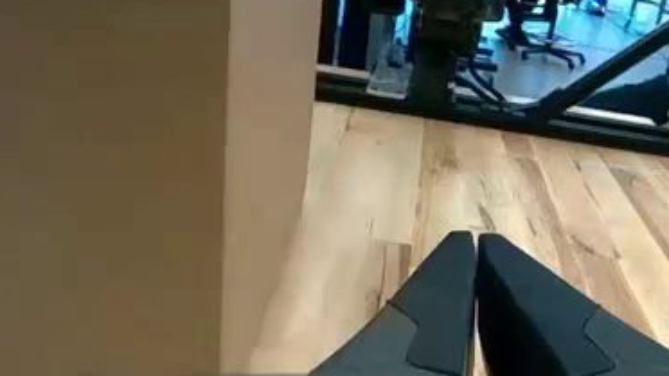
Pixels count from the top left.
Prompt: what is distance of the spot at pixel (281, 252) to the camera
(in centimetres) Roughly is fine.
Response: 39 cm.

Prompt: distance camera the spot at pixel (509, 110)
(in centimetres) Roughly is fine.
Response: The camera is 74 cm from the spot at pixel (509, 110).

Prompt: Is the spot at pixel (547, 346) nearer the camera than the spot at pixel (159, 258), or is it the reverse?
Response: The spot at pixel (547, 346), by the look of it.

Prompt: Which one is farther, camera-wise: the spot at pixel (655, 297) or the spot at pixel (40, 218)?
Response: The spot at pixel (655, 297) is further away.

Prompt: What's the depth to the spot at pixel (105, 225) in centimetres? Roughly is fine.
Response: Depth: 23 cm.

